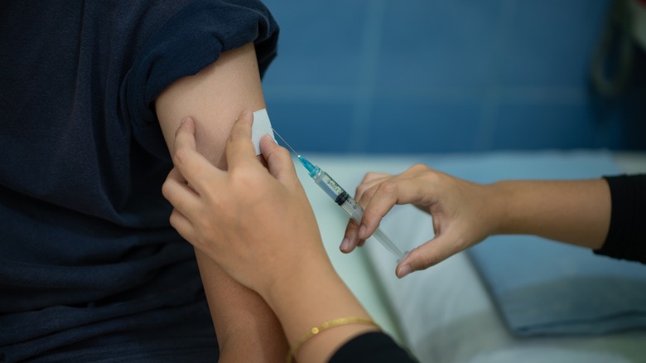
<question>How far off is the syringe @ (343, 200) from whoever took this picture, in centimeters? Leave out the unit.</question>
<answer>80.2</answer>
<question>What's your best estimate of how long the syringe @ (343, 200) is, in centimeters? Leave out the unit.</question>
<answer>13.5</answer>
